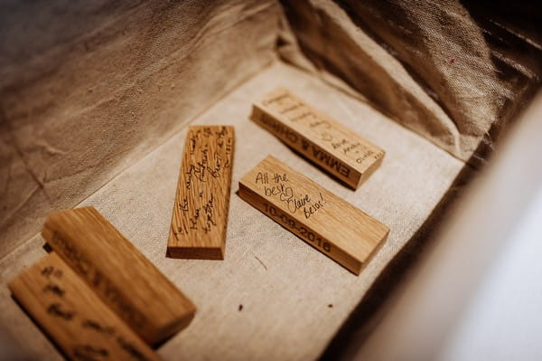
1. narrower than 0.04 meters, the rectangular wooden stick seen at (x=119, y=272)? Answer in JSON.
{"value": true}
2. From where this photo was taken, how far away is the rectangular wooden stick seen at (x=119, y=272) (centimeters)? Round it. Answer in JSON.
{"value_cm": 25}
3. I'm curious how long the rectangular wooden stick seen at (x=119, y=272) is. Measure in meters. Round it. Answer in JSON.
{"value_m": 0.07}
